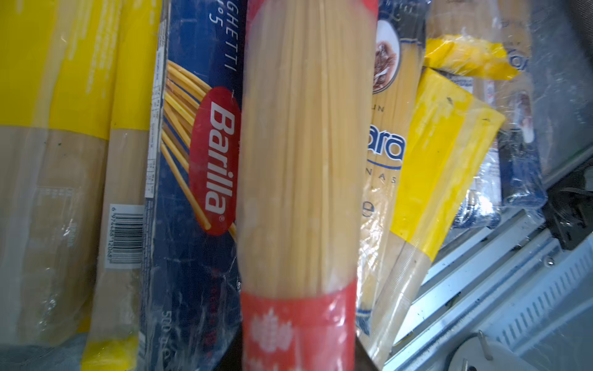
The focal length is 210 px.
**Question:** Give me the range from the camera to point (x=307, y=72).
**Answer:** About 6.6 centimeters from the camera.

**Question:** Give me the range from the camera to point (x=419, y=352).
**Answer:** About 20.7 centimeters from the camera.

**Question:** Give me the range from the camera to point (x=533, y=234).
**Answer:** About 25.7 centimeters from the camera.

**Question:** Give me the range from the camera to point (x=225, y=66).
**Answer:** About 13.1 centimeters from the camera.

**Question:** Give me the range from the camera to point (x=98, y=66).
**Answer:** About 14.0 centimeters from the camera.

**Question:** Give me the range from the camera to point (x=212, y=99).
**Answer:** About 12.4 centimeters from the camera.

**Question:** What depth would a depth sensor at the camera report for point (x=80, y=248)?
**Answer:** Around 13.0 centimeters.

